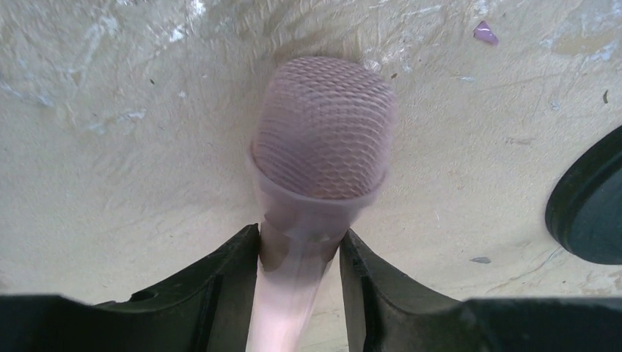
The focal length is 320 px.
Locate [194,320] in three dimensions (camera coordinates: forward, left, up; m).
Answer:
(0.065, 0.025, -0.030)

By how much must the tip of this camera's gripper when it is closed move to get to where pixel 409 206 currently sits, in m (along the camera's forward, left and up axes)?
(0.018, -0.057, 0.010)

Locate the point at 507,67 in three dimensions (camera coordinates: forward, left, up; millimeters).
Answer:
(120, -74, 43)

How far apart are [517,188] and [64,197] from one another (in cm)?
22.5

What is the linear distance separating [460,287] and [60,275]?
10.15 inches

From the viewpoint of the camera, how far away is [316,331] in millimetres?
251

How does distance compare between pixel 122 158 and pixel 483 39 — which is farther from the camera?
pixel 122 158

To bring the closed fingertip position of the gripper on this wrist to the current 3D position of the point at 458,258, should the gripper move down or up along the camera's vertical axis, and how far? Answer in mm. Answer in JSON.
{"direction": "down", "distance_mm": 26}

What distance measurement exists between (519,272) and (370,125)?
0.582ft

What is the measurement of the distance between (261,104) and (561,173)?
151 millimetres

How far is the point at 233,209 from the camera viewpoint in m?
0.160

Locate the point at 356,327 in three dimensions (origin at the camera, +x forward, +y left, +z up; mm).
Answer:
(90, -12, -43)

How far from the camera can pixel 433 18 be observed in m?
0.107

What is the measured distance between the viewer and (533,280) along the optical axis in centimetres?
22.1

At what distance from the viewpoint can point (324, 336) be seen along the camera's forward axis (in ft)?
0.845

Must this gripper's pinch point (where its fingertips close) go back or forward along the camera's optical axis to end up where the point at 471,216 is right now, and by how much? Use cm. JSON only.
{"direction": "forward", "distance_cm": 2.6}

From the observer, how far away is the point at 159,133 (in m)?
0.130

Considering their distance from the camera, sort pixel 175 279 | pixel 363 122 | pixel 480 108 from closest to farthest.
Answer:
pixel 175 279 < pixel 363 122 < pixel 480 108

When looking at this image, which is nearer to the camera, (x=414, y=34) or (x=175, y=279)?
(x=175, y=279)

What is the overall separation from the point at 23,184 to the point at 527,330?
7.53 inches

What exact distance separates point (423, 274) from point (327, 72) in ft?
0.511

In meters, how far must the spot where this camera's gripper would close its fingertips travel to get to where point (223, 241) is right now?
0.053

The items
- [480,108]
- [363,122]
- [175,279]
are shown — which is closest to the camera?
[175,279]

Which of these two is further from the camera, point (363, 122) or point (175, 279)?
point (363, 122)

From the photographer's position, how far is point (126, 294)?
0.669ft

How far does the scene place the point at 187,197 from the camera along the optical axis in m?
0.153

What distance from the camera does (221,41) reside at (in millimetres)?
108
